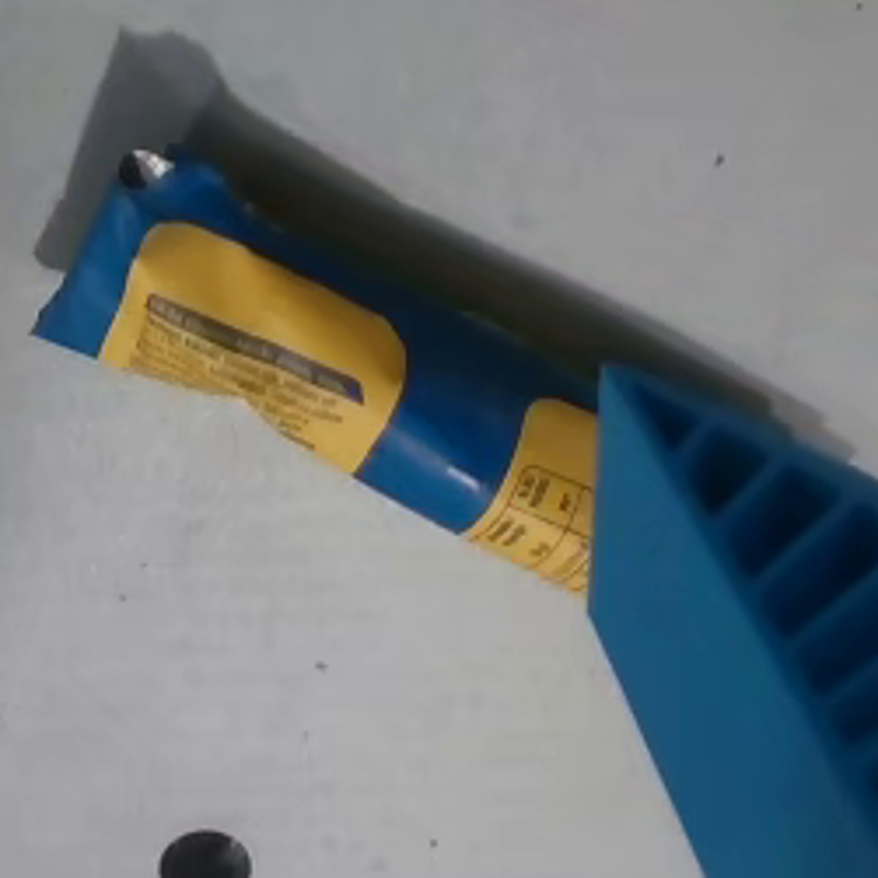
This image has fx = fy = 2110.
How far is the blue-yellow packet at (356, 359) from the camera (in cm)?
34.8
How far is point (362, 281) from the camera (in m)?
0.350
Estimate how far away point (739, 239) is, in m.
0.366
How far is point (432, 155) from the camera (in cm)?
35.9
